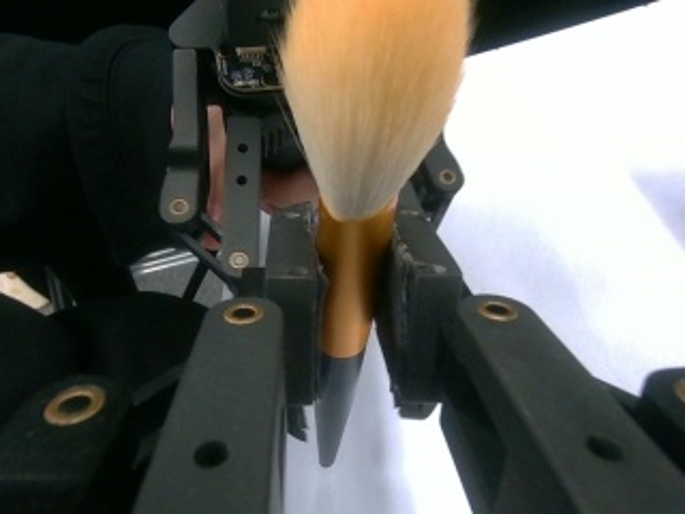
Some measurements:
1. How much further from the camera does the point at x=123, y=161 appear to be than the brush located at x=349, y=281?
148 mm.
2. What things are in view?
A brush, gripper jaws and linkages, a circuit board, part of a hand, dark clothing, a white surface.
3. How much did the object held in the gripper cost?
Can't tell from the photo.
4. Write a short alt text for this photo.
Black gripper holding a soft-bristled brush upright.
